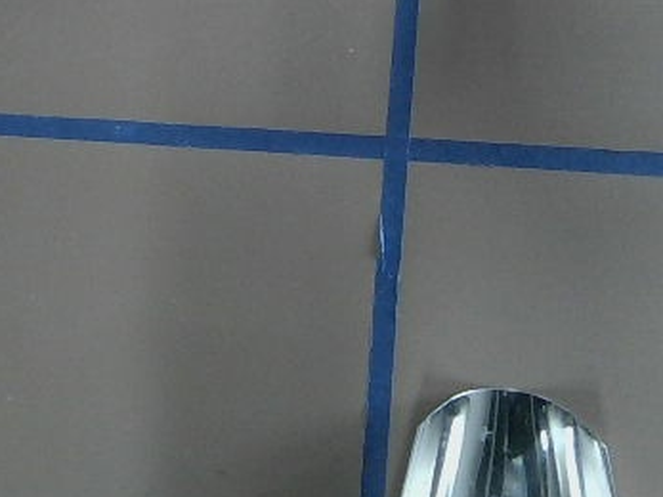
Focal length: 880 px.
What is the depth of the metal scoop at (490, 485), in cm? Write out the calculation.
Physical size: about 7.8 cm
Endpoints: (404, 485), (612, 485)
Size in the image = 612 - 404 = 208 px
Distance = focal length * physical size / size in the image = 880 * 7.8 / 208 = 33.0 cm
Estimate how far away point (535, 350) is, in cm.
35.6
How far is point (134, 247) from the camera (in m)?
0.38
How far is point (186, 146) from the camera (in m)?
0.39
